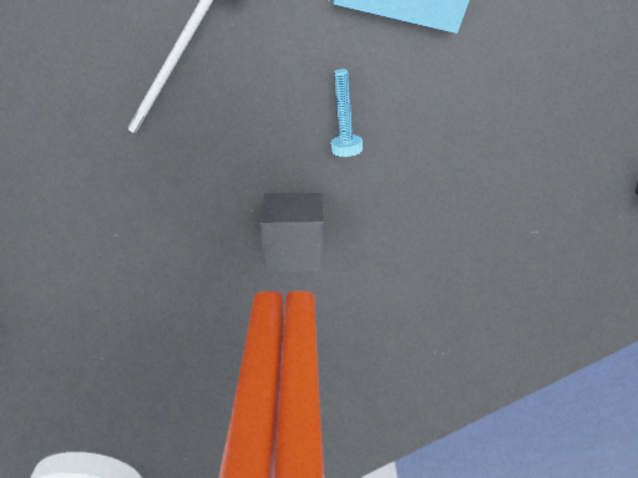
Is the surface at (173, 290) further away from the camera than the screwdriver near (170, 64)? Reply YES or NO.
YES

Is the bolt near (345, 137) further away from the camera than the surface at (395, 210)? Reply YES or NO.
NO

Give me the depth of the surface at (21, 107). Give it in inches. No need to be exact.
The camera is 8 in from the surface at (21, 107).

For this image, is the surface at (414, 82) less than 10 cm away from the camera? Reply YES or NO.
NO

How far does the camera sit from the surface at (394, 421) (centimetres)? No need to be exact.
Somewhere near 35 cm.

